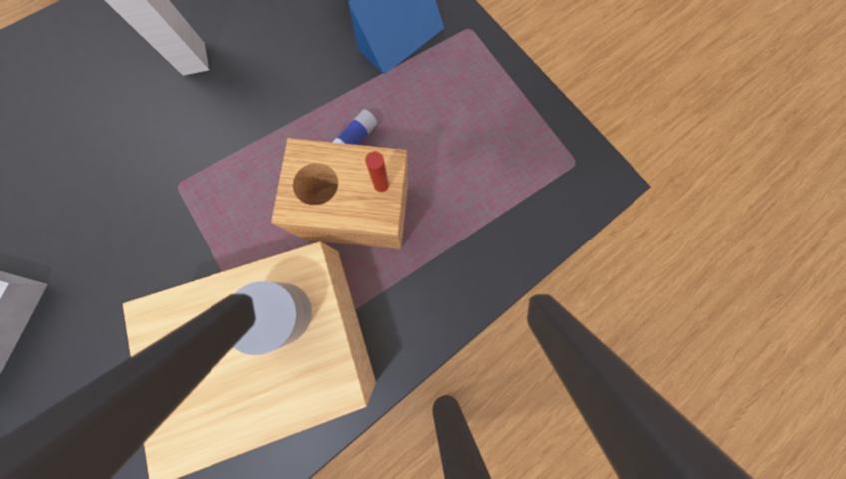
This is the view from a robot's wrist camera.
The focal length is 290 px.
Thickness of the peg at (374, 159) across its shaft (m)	0.013
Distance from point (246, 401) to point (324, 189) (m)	0.189
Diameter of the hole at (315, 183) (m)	0.037
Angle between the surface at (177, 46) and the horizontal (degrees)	90
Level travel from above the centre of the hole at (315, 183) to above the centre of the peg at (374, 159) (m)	0.053
